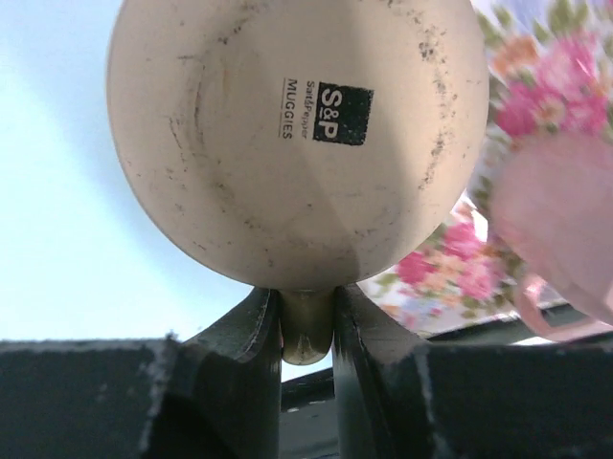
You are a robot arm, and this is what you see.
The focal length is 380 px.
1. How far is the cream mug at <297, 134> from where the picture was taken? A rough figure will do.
Its depth is about 8 cm.
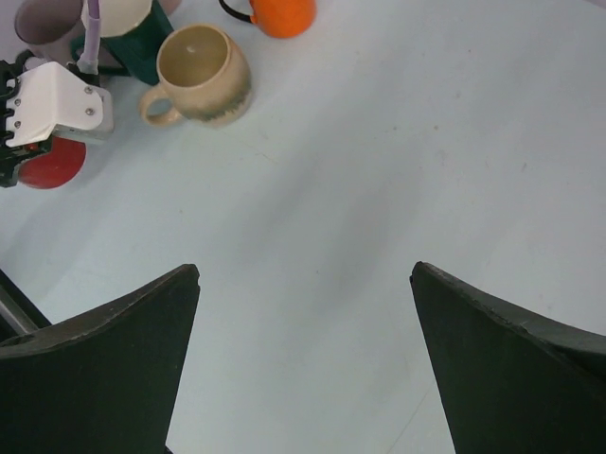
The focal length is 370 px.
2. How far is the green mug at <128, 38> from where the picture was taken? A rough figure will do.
Its depth is about 40 cm.
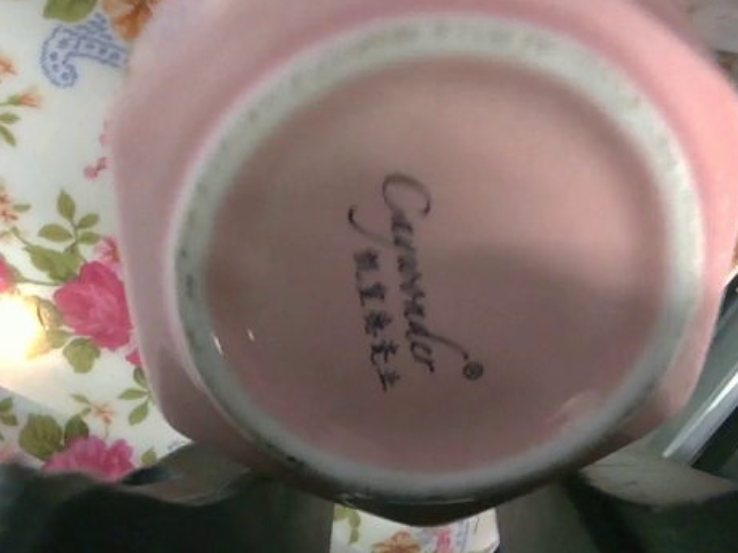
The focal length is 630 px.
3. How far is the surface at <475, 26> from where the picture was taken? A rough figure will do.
Its depth is about 6 cm.
